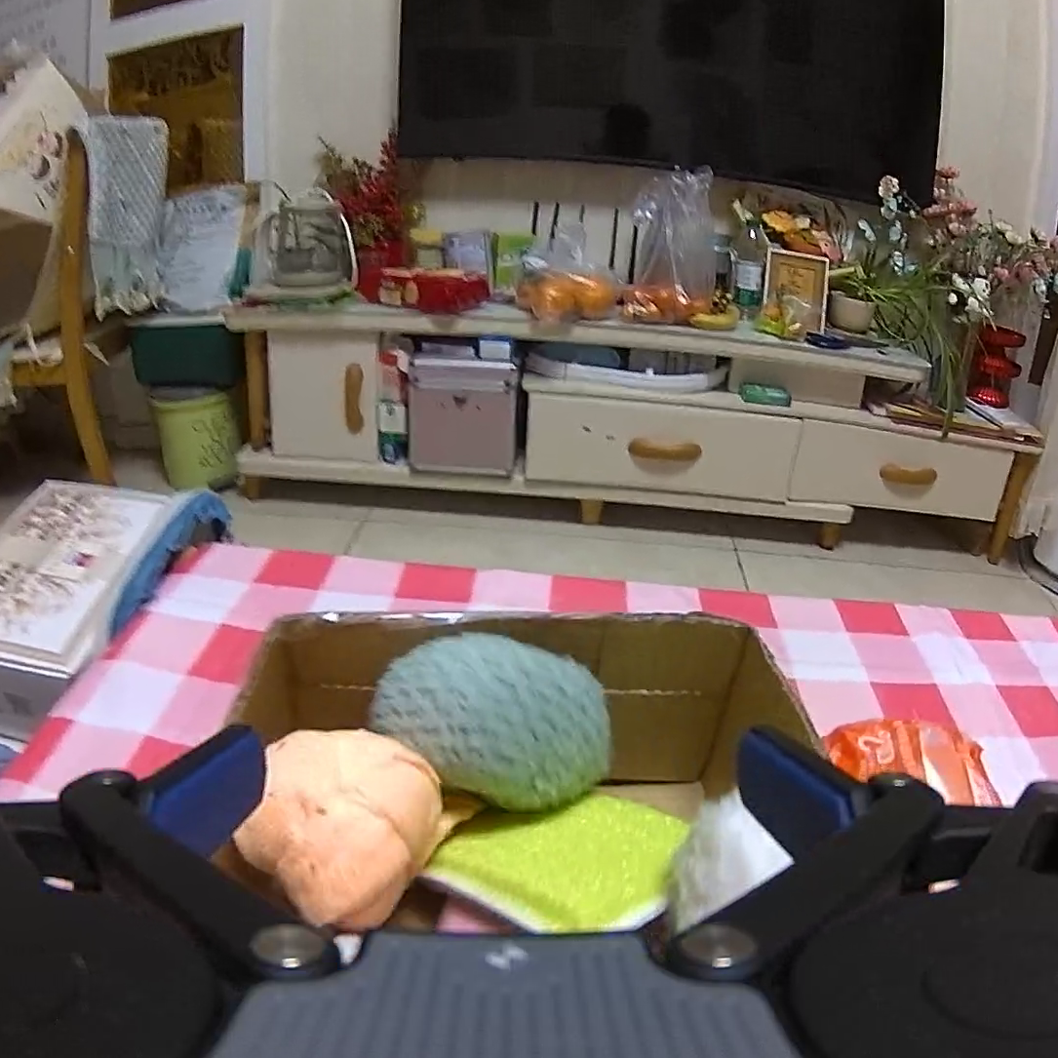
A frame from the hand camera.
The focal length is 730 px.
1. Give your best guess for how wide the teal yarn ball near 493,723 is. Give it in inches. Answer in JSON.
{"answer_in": 2.4}
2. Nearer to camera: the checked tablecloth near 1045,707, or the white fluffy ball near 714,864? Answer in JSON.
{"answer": "white fluffy ball"}
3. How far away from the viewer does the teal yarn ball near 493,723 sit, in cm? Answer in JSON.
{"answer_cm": 25.9}
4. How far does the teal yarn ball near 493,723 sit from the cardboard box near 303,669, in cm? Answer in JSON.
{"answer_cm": 9.4}
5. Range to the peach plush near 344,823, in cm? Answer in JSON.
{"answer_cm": 21.2}
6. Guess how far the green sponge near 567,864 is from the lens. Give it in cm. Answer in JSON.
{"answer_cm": 23.6}
